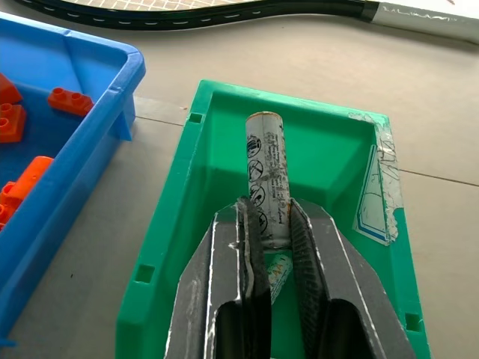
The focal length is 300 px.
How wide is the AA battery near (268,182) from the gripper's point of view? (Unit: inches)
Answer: 0.5 inches
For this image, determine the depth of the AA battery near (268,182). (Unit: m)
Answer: 0.100 metres
